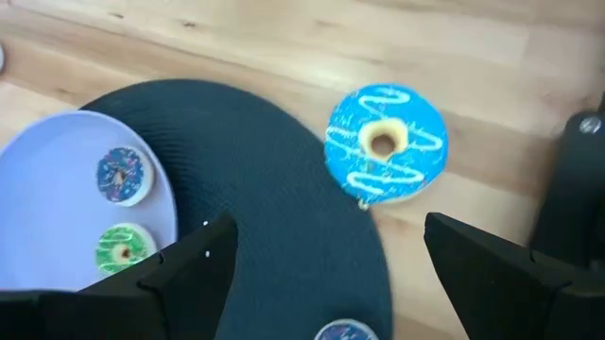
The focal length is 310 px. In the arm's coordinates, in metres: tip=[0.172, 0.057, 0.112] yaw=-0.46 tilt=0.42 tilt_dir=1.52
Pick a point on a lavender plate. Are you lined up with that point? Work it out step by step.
Lavender plate: pixel (58, 215)
Spot straight below the gripper: (345, 200)
Error right in the image ~ -0.255 m
Error up in the image ~ -0.018 m
Image right, in the arm's axes = (cos(yaw), sin(yaw)) = (cos(-0.46), sin(-0.46)) = (0.896, -0.444)
Image up, in the arm's axes = (-sin(yaw), cos(yaw)) = (0.444, 0.896)
Move = error right * image right + error up * image up = -0.255 * (0.896, -0.444) + (-0.018) * (0.444, 0.896) = (-0.236, 0.097) m
New position = tip + move = (0.172, 0.057) + (-0.236, 0.097) = (-0.064, 0.154) m
Length of the move = sqrt((-0.236)**2 + 0.097**2) = 0.255 m
Lined up (within 0.02 m)? 0.255 >= 0.02, so no
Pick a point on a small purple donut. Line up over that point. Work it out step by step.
Small purple donut: pixel (125, 169)
Spot straight below the gripper: (345, 200)
Error right in the image ~ -0.174 m
Error up in the image ~ 0.023 m
Image right, in the arm's axes = (cos(yaw), sin(yaw)) = (cos(-0.46), sin(-0.46)) = (0.896, -0.444)
Image up, in the arm's axes = (-sin(yaw), cos(yaw)) = (0.444, 0.896)
Move = error right * image right + error up * image up = -0.174 * (0.896, -0.444) + 0.023 * (0.444, 0.896) = (-0.146, 0.098) m
New position = tip + move = (0.172, 0.057) + (-0.146, 0.098) = (0.026, 0.155) m
Length of the move = sqrt((-0.146)**2 + 0.098**2) = 0.176 m
Already lined up (within 0.02 m)? 0.176 >= 0.02, so no
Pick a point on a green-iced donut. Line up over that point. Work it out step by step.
Green-iced donut: pixel (127, 245)
Spot straight below the gripper: (345, 200)
Error right in the image ~ -0.169 m
Error up in the image ~ -0.037 m
Image right, in the arm's axes = (cos(yaw), sin(yaw)) = (cos(-0.46), sin(-0.46)) = (0.896, -0.444)
Image up, in the arm's axes = (-sin(yaw), cos(yaw)) = (0.444, 0.896)
Move = error right * image right + error up * image up = -0.169 * (0.896, -0.444) + (-0.037) * (0.444, 0.896) = (-0.168, 0.042) m
New position = tip + move = (0.172, 0.057) + (-0.168, 0.042) = (0.004, 0.099) m
Length of the move = sqrt((-0.168)**2 + 0.042**2) = 0.173 m
Already lined up (within 0.02 m)? 0.173 >= 0.02, so no
